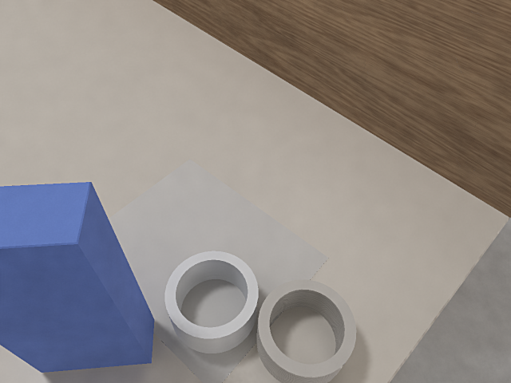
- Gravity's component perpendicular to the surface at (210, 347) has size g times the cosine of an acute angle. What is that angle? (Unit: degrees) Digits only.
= 90
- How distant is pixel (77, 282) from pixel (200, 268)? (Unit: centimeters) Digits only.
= 20
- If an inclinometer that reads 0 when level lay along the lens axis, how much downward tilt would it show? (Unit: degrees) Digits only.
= 51
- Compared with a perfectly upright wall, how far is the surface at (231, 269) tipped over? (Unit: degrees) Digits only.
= 1
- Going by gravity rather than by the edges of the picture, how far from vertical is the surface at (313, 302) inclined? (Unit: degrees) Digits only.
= 0
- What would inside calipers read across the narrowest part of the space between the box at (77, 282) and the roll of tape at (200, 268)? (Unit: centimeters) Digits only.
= 2
